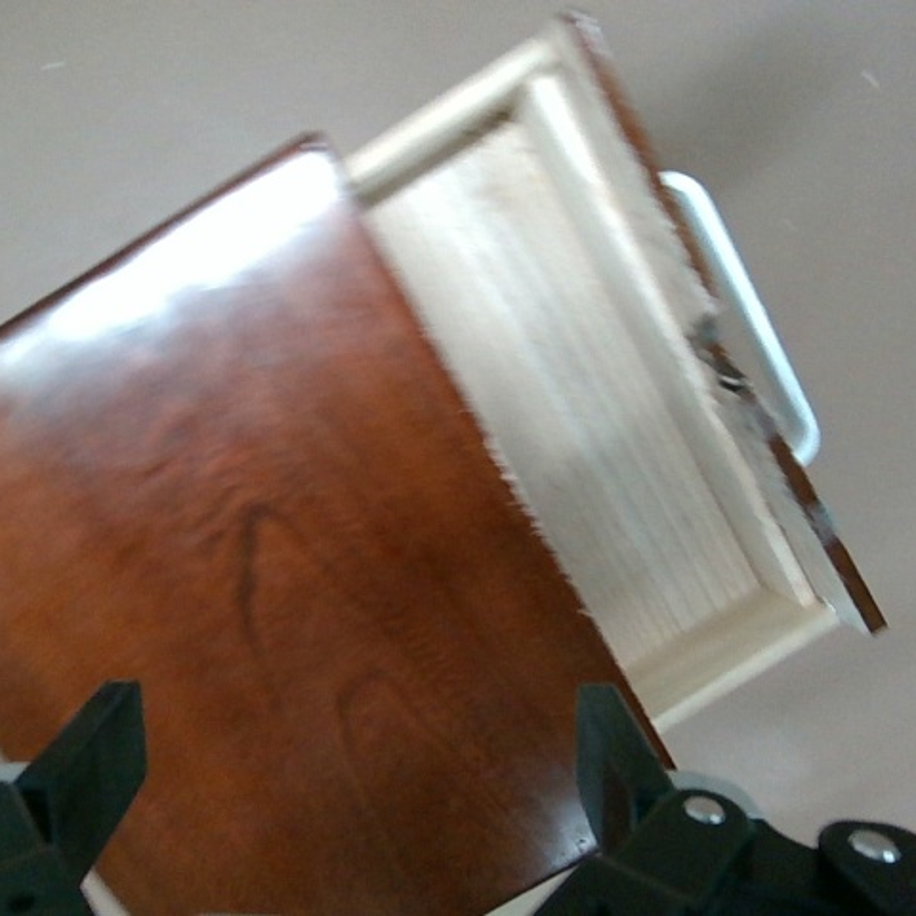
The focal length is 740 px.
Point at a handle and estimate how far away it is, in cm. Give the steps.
Pixel: (798, 420)
Endpoints: (680, 174), (814, 457)
Size in pixels = √((814 − 680)² + (457 − 174)²) = 313 px
Actual size ≈ 16.3 cm
Distance = focal length × actual size / size in pixels = 740 × 16.3 / 313 = 38.5 cm
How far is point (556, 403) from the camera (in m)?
0.404
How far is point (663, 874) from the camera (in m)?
0.092
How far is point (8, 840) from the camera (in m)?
0.101
